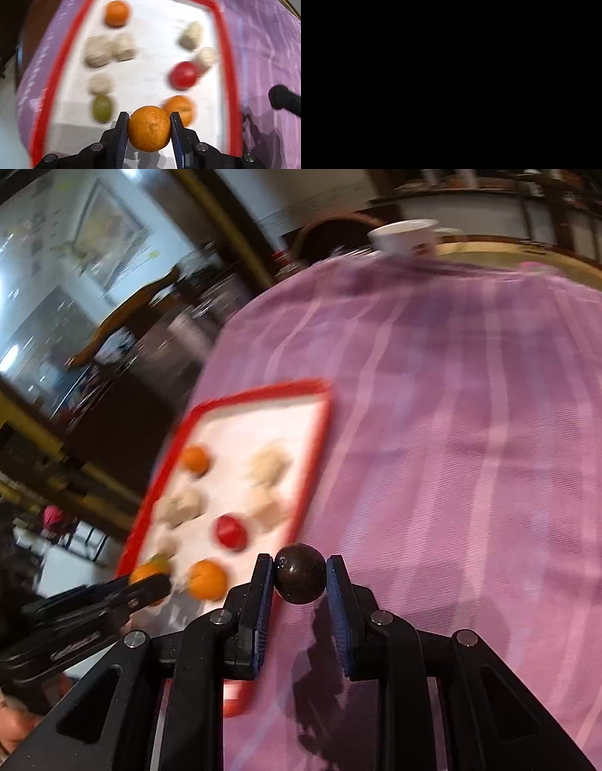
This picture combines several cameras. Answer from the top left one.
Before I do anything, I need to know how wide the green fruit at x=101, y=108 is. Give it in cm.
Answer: 2.2
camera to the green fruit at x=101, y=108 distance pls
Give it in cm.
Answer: 14.4
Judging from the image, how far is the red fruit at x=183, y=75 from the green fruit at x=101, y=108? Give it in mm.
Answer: 92
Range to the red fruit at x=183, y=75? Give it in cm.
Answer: 17.1
